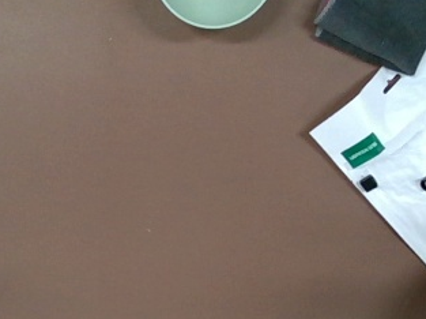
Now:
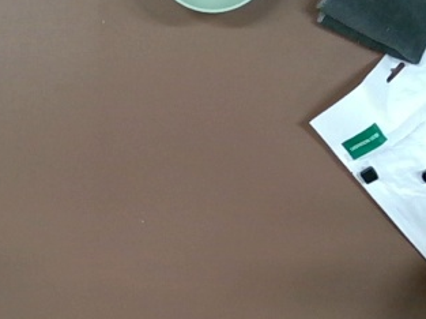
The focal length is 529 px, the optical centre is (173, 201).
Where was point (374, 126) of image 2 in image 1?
[372, 135]
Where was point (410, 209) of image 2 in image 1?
[410, 216]
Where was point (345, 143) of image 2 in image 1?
[344, 153]
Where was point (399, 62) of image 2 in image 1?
[395, 73]
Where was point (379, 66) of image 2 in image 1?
[375, 78]
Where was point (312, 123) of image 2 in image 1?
[311, 133]
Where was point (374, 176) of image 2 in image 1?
[374, 184]
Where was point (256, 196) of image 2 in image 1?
[259, 205]
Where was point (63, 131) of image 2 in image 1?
[72, 144]
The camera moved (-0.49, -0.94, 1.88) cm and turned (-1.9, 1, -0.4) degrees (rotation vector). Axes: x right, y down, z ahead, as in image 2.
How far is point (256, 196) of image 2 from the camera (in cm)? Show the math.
Same point in image 1: (259, 205)
Lens distortion: small
With the camera's turn undone = (259, 205) rotated by (1.9, -1, 0.4) degrees = (250, 188)
Parallax in y = 188 - 196 = -8 px, too small to triangulate
Estimated depth ≈ 57.6 cm
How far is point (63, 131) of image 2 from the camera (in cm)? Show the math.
Same point in image 1: (72, 144)
Lens distortion: small
With the camera's turn undone = (72, 144) rotated by (1.9, -1, 0.4) degrees = (62, 125)
Parallax in y = 125 - 131 = -6 px, too small to triangulate
Estimated depth ≈ 56.4 cm
